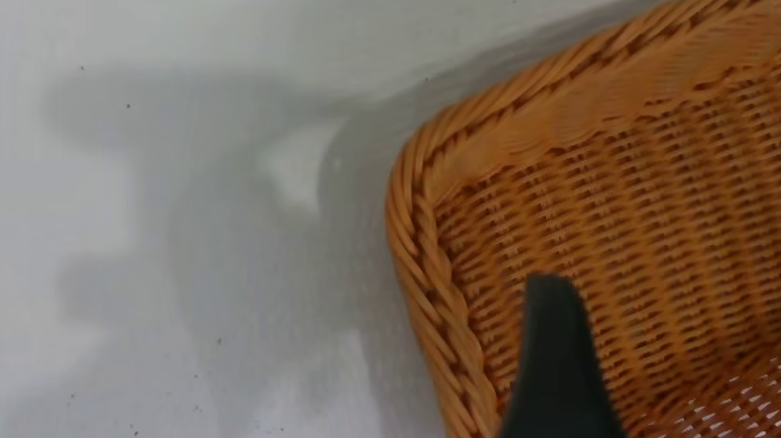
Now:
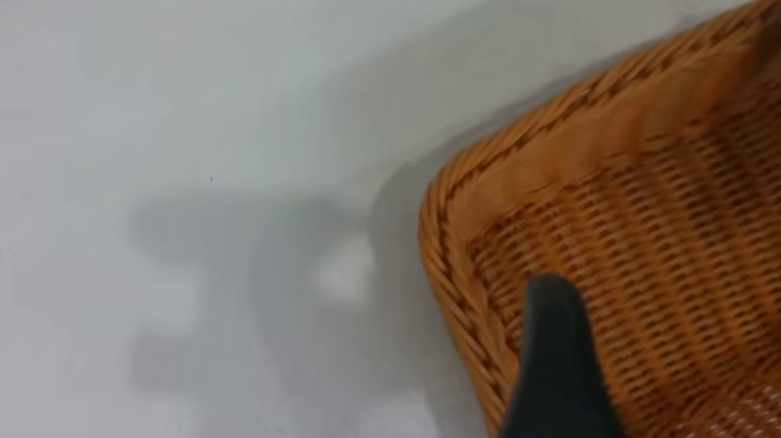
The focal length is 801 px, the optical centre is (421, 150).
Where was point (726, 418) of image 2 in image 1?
on the gripper
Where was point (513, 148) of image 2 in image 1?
[509, 109]
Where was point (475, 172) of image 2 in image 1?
[462, 135]
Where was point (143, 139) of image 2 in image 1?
[46, 51]
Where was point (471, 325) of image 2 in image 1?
[441, 322]
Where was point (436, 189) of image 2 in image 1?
[412, 153]
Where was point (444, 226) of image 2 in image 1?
[418, 199]
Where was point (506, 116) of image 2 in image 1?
[489, 61]
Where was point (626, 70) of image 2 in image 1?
[650, 25]
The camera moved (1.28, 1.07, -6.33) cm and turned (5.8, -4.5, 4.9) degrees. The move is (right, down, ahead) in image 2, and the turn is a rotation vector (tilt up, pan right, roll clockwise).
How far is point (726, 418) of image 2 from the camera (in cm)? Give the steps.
Match in image 1: it moves with the camera, so can't triangulate
Depth: about 8.8 cm
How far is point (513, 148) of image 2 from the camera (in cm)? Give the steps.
Match in image 1: (509, 109)
Lens distortion: small
Without the rotation = (509, 109) rotated by (-5.8, 4.5, -4.9) degrees = (573, 180)
Shift in x = 573 - 513 = 60 px
Pixels from centre = 573 - 421 = 152 px
Depth = (focal length * move right - pixels from centre * move ahead) / shift = (801 * 1.28 - 152 * (-6.33)) / 60 = (1025.28 - (-962.16)) / 60 = 1987.44 / 60 = 33.1 cm
